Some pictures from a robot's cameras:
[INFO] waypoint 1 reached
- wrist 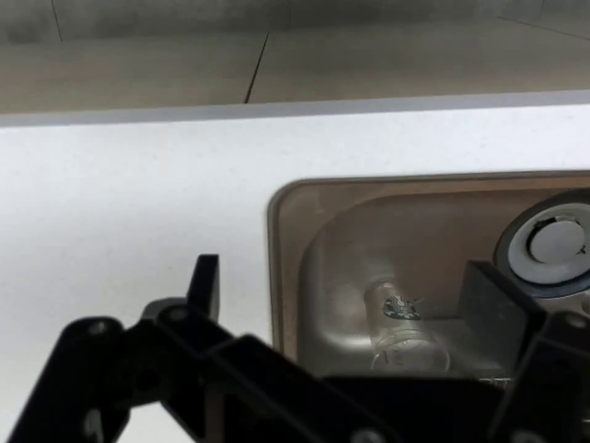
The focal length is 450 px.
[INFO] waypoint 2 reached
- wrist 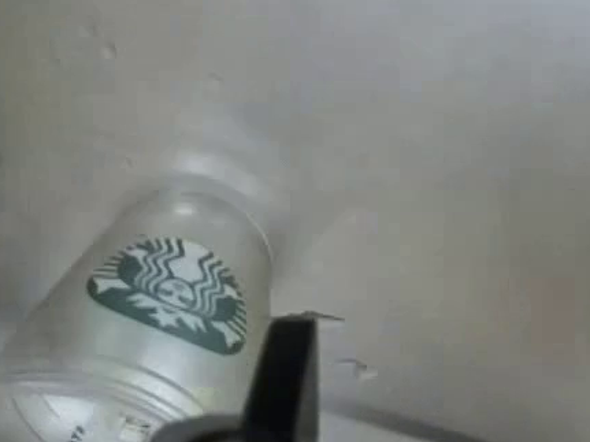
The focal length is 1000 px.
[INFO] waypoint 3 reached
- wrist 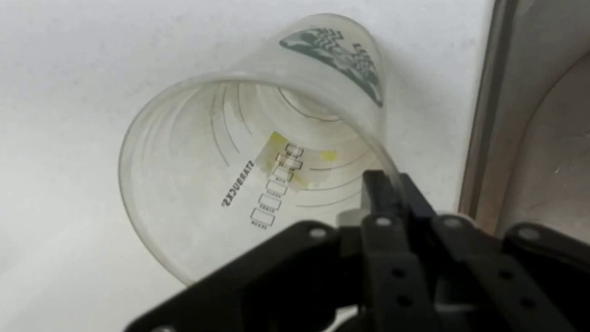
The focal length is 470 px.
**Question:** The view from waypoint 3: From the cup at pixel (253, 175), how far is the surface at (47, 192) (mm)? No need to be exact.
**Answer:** 288

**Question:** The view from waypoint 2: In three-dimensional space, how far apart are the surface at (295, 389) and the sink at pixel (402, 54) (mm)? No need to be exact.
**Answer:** 226

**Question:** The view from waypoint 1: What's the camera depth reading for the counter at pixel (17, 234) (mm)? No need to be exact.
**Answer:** 418

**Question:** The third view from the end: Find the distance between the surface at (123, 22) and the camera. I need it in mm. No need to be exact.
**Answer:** 1089

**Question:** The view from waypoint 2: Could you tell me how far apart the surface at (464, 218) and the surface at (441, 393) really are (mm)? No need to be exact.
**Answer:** 82

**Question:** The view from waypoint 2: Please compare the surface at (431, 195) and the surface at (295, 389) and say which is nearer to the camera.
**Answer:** surface at (295, 389)

